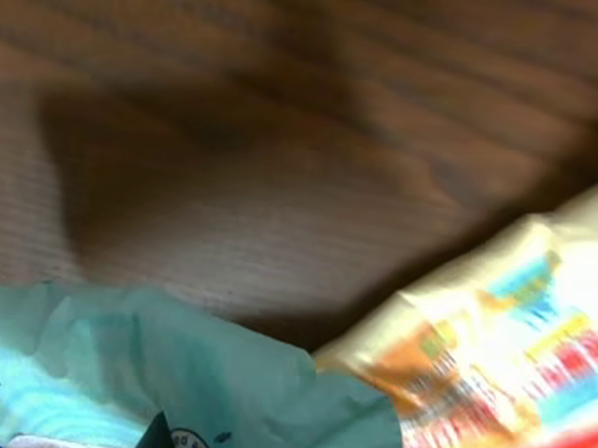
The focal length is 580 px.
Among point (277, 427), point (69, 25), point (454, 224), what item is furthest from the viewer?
point (454, 224)

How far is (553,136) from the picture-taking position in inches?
7.44

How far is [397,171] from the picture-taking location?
0.617 ft

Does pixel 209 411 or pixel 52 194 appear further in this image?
pixel 52 194

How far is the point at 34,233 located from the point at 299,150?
0.305 feet

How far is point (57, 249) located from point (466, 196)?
13.5 cm

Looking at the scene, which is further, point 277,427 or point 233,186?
point 233,186

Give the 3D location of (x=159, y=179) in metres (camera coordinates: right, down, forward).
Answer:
(-0.046, -0.015, 0.183)

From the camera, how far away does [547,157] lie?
191 mm

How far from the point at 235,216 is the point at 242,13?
63 mm

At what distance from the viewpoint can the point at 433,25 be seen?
179mm

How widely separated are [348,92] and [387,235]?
4.7cm

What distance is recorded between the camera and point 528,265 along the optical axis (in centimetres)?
16.8

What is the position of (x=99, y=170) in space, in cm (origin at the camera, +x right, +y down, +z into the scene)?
(-6.5, -1.8, 18.1)

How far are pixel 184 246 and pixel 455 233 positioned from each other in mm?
88

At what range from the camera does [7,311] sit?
0.311 ft

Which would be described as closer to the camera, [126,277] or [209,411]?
[209,411]

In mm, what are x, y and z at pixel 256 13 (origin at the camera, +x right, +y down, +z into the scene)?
(-13, -63, 174)

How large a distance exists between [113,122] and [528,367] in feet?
0.470

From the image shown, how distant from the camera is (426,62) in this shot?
0.595 feet

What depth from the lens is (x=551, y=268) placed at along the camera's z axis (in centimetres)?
16.4

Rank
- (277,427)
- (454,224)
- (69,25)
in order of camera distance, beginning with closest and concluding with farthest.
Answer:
(277,427), (69,25), (454,224)

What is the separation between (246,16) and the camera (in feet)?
0.571
